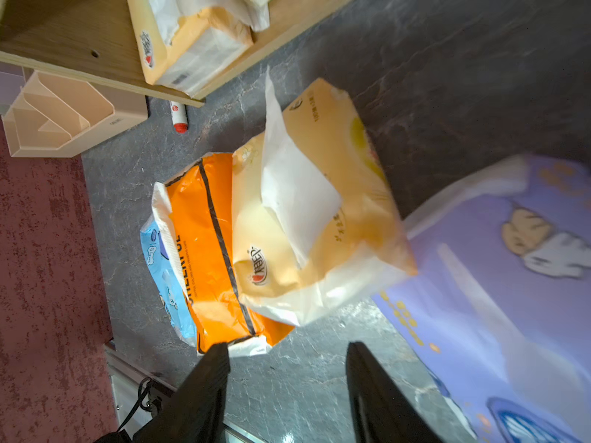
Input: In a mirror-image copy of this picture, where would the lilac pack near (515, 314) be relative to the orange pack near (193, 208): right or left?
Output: left
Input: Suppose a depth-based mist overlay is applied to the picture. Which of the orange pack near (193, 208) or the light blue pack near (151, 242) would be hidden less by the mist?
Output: the orange pack
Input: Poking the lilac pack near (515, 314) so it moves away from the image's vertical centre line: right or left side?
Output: left
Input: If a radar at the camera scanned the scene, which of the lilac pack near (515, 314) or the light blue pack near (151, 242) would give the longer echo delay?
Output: the light blue pack
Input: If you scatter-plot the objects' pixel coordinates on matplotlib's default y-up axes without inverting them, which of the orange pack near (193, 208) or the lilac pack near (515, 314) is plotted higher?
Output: the lilac pack
